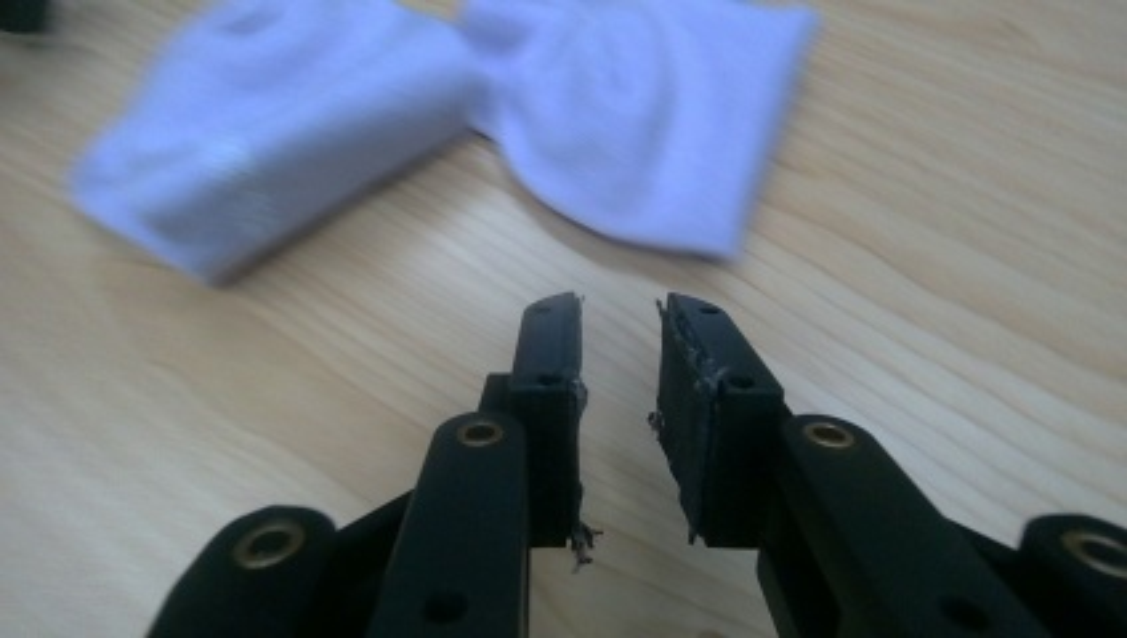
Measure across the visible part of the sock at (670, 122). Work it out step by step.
True size ≈ 8.5 cm
Edge pixels: (476, 101), (777, 134)
Apparent size = √((777 - 476)² + (134 - 101)²) = 303 px
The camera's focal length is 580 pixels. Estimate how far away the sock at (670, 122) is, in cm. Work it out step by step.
Depth = focal length × true size / apparent size = 580 × 8.5 / 303 = 16.3 cm
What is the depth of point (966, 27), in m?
0.195
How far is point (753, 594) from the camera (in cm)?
12.2
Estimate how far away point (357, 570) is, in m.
0.060
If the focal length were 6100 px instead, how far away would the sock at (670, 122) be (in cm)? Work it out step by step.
Depth = focal length × true size / apparent size = 6100 × 8.5 / 303 = 171.1 cm
